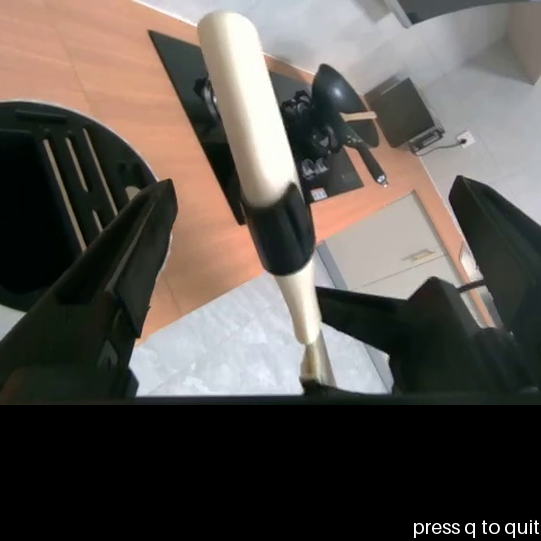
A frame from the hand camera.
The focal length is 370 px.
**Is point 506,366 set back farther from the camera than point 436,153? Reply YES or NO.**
NO

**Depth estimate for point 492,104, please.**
6.4 feet

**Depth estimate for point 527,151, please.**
6.3 feet

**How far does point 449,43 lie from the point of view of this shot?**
5.4 feet

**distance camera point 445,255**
6.2 feet

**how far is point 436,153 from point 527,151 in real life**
1.5 feet

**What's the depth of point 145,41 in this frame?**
2.2 feet

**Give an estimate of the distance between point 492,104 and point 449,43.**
1.8 feet

